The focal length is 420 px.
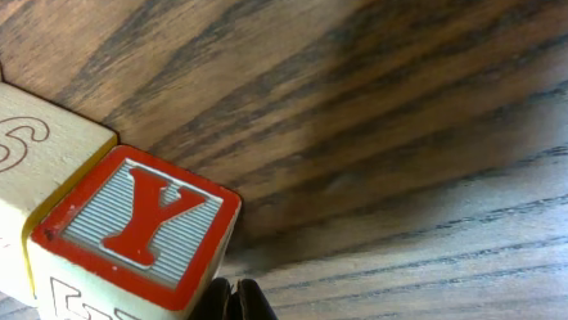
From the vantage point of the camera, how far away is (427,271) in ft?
0.283

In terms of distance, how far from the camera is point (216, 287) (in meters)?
0.086

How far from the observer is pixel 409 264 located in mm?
86

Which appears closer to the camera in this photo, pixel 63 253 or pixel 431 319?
pixel 63 253

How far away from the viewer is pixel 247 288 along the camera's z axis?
0.086 metres

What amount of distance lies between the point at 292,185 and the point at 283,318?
4.6 cm

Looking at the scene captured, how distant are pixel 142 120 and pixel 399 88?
49 millimetres

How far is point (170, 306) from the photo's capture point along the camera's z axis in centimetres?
6.6

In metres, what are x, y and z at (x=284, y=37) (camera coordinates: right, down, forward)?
(0.000, -0.019, 0.065)

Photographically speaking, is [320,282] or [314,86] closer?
[314,86]

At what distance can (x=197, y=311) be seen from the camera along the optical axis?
0.247 ft

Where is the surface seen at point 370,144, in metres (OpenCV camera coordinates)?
(0.014, -0.003, 0.072)

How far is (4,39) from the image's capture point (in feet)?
0.260

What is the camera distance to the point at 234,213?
3.30 inches

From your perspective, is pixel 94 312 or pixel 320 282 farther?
pixel 320 282

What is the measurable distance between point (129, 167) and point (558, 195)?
75 mm

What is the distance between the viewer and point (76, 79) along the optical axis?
0.081m

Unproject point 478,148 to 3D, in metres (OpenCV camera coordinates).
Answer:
(0.029, -0.002, 0.068)

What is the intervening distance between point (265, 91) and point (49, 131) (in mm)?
46

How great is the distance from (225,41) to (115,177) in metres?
0.036

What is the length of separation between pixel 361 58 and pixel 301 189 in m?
0.029
